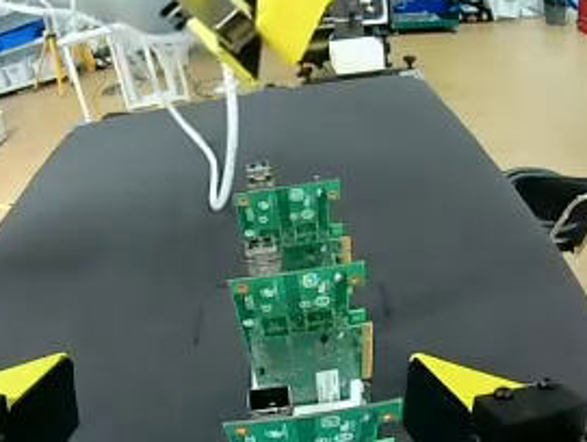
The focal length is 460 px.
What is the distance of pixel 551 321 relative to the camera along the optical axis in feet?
1.092

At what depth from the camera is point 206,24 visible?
139 mm

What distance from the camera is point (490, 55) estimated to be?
289.7cm

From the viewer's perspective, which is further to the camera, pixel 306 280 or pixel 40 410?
pixel 306 280

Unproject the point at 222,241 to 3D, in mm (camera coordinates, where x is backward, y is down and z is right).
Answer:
(-477, 22, -75)

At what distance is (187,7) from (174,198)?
44.3 centimetres

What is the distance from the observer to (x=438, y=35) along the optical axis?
3.324 metres

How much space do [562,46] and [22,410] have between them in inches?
152.27

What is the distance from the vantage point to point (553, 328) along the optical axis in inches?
12.90

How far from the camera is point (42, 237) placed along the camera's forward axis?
52.3 centimetres

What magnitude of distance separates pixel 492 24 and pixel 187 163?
3828mm

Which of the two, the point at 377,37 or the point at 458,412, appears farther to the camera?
the point at 377,37

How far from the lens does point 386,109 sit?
68.8cm

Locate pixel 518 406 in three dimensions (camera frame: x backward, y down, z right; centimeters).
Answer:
(-6.9, 3.3, 4.0)

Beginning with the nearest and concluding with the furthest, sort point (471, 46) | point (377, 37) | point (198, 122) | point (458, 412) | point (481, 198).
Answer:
point (458, 412) → point (481, 198) → point (198, 122) → point (377, 37) → point (471, 46)

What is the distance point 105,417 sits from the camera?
1.024ft

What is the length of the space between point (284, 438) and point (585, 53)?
3.752 meters

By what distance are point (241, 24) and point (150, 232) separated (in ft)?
1.322

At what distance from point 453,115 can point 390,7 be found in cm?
306.8

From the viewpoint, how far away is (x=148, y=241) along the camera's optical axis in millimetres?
492

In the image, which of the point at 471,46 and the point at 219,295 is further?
the point at 471,46

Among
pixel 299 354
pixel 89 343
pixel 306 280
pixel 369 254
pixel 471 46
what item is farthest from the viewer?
pixel 471 46

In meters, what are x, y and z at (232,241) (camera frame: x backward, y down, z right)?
(-0.475, 0.022, -0.063)
